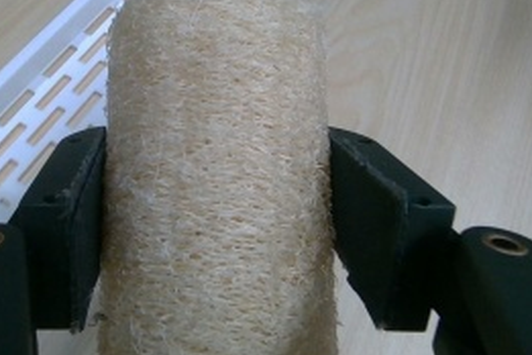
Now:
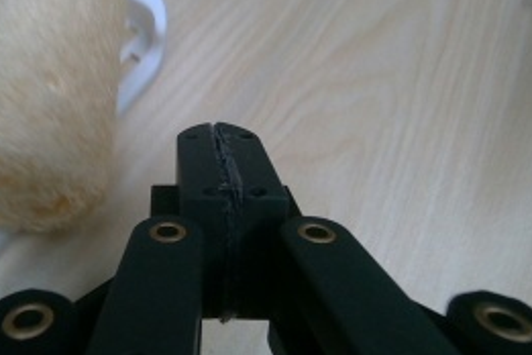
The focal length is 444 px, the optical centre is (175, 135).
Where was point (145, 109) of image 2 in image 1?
hidden
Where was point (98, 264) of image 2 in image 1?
hidden
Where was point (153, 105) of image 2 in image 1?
hidden
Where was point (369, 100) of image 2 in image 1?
[384, 41]
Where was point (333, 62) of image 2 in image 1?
[352, 15]
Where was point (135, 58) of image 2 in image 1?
hidden
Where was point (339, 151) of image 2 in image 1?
[363, 78]
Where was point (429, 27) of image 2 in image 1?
out of view
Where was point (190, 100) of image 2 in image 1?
hidden
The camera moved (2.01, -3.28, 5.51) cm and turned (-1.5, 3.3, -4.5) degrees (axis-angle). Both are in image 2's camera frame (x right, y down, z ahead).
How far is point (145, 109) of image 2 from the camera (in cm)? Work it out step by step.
Match in image 1: hidden, so can't triangulate
Depth ≈ 16.5 cm
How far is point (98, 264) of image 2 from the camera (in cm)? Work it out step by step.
Match in image 1: hidden, so can't triangulate
Depth ≈ 13.7 cm
